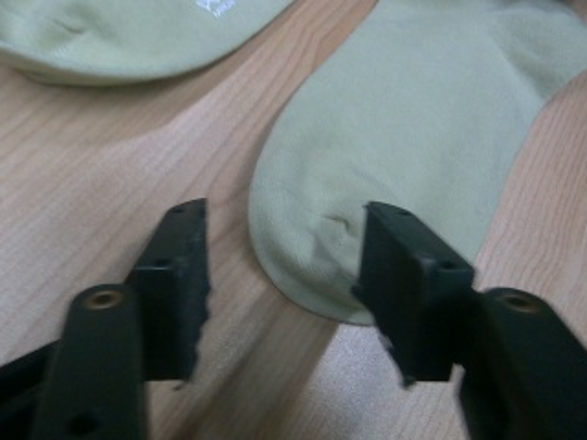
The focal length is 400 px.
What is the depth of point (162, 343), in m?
0.069
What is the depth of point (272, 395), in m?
0.099
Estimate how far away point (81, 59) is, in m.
0.125
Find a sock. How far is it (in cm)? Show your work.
Pixel: (398, 132)
Edges: (312, 76), (498, 198)
Span in the image = sqrt((498 - 312)^2 + (198 - 76)^2) = 222 px
True span: about 7.5 cm
Depth = focal length * true span / span in the image = 400 * 7.5 / 222 = 13.5 cm
